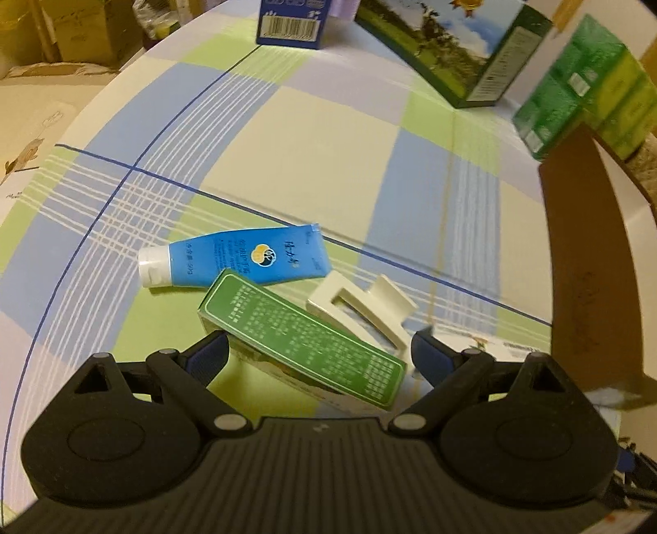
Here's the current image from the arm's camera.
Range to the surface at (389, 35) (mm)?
Approximately 399 millimeters

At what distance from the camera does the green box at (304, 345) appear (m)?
Approximately 0.154 meters

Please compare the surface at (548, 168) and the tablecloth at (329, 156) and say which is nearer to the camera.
The tablecloth at (329, 156)

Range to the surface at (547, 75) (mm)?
Approximately 315 millimeters

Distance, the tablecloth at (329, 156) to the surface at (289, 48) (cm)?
Approximately 21.8 centimeters

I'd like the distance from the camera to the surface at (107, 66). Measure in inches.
Approximately 26.3 inches

